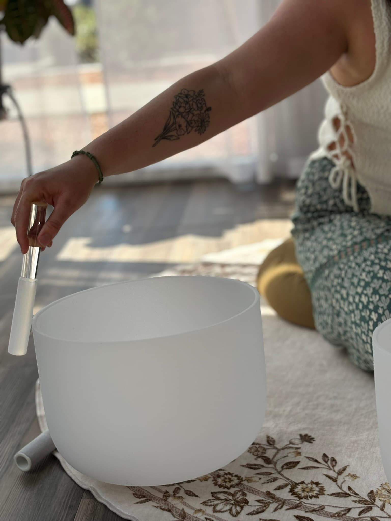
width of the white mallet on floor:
3 centimeters.
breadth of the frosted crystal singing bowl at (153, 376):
28 centimeters.
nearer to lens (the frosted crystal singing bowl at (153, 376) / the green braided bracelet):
The frosted crystal singing bowl.
